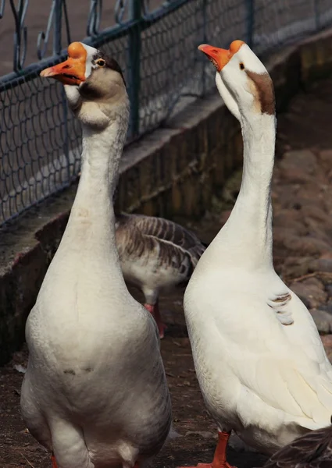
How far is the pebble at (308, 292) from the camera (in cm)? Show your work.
Edge pixels: (294, 281), (318, 307)
Physical size ≈ 25.0 cm
Size in the image = √((318 - 294)² + (307 - 281)²) = 35 px
Focal length ≈ 1560 px
Depth = focal length × physical size / size in the image = 1560 × 25.0 / 35 = 1114.3 cm
